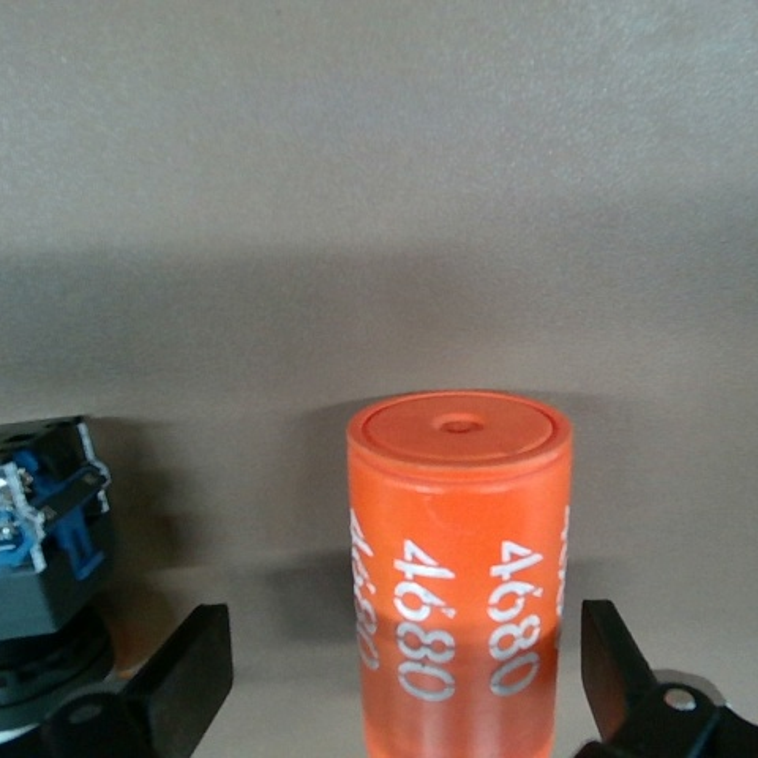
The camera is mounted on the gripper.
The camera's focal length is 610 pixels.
Which direction and how far sideways to align the fingertips with the button, in cm? Roughly is fine.

Left: 8 cm.

which way to nudge the arm for the upright orange cylinder, left or right

Right.

Where is the button vertically relative to where my hand is pointing, in the wrist camera image, in cm? Roughly is fine.

Up: 3 cm.

